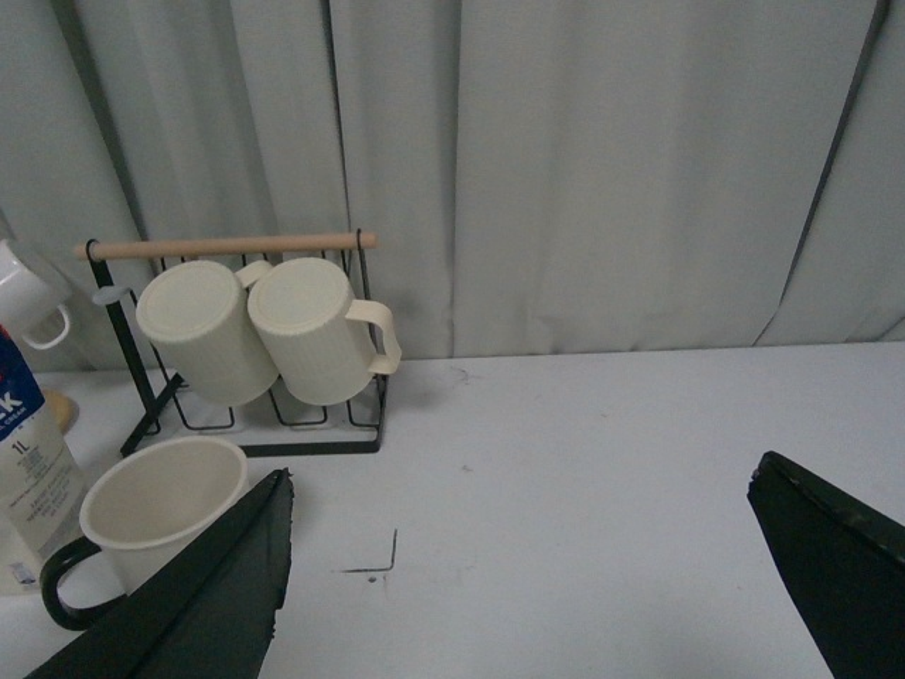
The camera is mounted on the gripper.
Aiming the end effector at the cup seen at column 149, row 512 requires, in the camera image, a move down.
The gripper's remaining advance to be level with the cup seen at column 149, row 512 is 19.2 cm.
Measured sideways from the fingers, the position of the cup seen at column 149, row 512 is 21.3 cm to the left.
